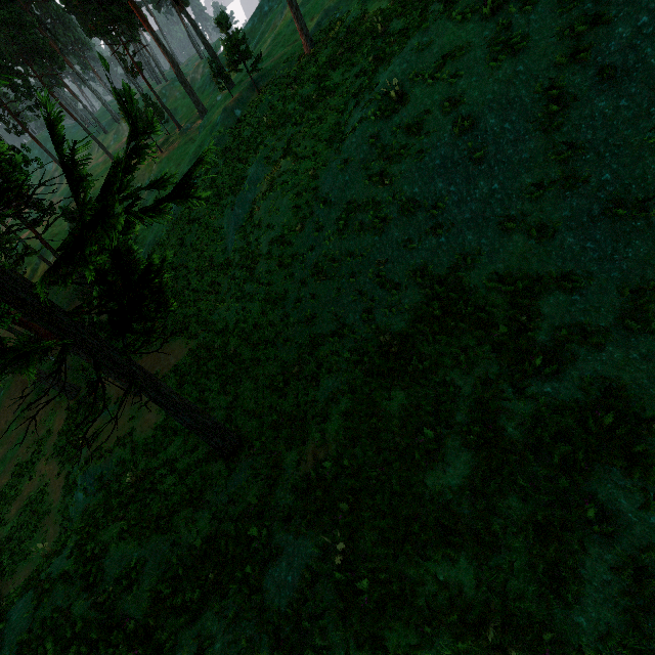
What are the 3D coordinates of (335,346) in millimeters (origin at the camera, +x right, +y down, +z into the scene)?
(301, 743, 12859)

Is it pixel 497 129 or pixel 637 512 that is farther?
pixel 497 129

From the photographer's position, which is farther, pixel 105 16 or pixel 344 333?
pixel 105 16

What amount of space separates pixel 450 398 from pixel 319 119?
1733cm

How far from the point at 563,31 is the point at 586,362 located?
9.08 metres

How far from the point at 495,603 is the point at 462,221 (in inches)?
374

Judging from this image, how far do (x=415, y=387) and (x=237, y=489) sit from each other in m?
7.33

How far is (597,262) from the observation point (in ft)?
26.8

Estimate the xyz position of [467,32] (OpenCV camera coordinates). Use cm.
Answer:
(465, -983, 1091)

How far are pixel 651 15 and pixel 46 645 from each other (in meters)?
21.2

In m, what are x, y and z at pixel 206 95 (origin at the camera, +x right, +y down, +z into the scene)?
(-21.49, -41.08, 58.03)

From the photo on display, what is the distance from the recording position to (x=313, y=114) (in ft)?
63.0

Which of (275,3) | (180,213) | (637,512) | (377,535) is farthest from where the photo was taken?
(275,3)

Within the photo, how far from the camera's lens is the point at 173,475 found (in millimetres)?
14344

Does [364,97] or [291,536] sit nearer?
[291,536]

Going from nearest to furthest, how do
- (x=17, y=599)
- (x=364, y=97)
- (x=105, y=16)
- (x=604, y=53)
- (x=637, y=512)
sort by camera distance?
(x=637, y=512) → (x=604, y=53) → (x=17, y=599) → (x=364, y=97) → (x=105, y=16)

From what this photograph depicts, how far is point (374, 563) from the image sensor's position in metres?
6.75

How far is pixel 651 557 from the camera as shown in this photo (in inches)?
202

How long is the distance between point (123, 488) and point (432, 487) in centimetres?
1536

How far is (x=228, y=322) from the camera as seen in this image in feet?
65.4

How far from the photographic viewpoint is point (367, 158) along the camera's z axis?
44.4 feet

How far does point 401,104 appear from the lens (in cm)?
1245

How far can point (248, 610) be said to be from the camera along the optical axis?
26.1ft
